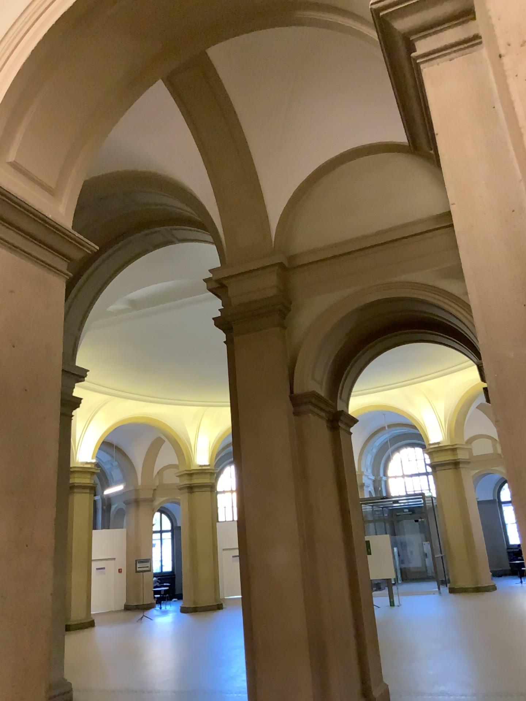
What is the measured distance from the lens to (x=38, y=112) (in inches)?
103

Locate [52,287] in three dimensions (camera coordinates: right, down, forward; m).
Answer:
(-0.95, -0.25, 2.63)

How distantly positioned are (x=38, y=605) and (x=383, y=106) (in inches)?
94.4

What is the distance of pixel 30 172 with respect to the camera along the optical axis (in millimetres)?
2625

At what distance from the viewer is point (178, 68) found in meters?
2.88

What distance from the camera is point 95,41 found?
2.62 meters

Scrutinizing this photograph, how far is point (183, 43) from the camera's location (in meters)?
2.79

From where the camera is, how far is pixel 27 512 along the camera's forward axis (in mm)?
2252

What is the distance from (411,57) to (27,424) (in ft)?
6.31

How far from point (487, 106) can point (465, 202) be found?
0.92 ft

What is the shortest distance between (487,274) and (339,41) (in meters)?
1.55

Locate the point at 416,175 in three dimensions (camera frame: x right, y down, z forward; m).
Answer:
(0.54, -0.58, 2.03)

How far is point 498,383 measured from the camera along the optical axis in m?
1.35

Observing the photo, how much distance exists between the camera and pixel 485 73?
1555mm

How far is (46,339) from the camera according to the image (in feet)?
8.33

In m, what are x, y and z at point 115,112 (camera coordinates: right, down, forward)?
(-0.74, -1.16, 2.93)

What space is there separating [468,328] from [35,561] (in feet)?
5.96
